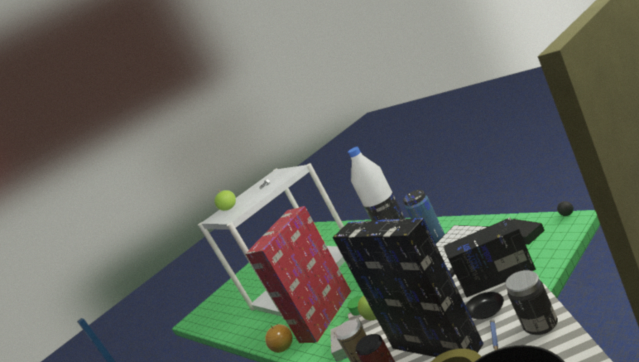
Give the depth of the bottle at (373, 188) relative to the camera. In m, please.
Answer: about 1.43 m
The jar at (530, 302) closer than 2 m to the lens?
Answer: yes
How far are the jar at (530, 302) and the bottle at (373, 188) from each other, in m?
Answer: about 0.59 m
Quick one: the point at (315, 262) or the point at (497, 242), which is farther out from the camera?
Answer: the point at (315, 262)
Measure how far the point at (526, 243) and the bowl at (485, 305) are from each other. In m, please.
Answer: about 0.22 m
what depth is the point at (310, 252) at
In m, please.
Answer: about 1.33 m
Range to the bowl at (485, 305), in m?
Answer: about 1.09 m
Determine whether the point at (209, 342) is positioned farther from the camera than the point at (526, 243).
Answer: yes
